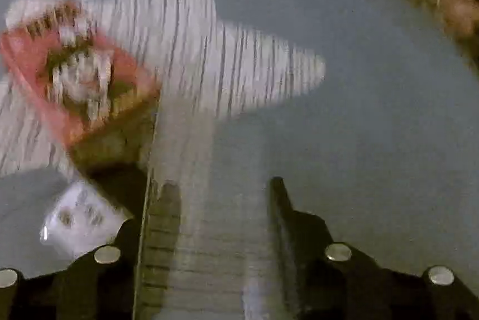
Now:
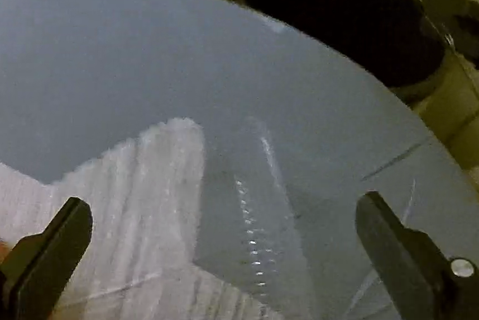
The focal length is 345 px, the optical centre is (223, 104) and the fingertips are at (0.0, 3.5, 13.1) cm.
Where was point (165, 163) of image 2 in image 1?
out of view
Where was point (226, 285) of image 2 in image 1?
[244, 27]
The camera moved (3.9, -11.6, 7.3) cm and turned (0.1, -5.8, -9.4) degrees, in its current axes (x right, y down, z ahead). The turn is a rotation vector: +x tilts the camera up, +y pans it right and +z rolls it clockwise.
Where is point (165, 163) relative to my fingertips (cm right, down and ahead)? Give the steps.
Match in image 1: out of view, so can't triangulate
Depth by eye ~ 15.9 cm
Right of the camera = (x - centre x) * depth / focal length = (165 - 223) * 15.9 / 345 = -2.7 cm
Down from the camera = (y - centre y) * depth / focal length = (163 - 104) * 15.9 / 345 = 2.7 cm
Offset = (right, down, depth) - fingertips = (-2.7, 2.7, 15.9) - (0.0, 3.5, 13.1) = (-2.7, -0.8, 2.8) cm
Is that point where the fingertips would close? no
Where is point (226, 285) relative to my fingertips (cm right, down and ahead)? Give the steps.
Match in image 1: (244, 27)
Lens distortion: too large to triangulate
Depth by eye ~ 13.1 cm
Right of the camera ~ 0.1 cm
Down from the camera ~ 7.6 cm
Offset = (right, down, depth) - fingertips = (0.1, 7.6, 13.1) - (0.0, 3.5, 13.1) = (0.1, 4.1, 0.0) cm
Is that point where the fingertips would close? no
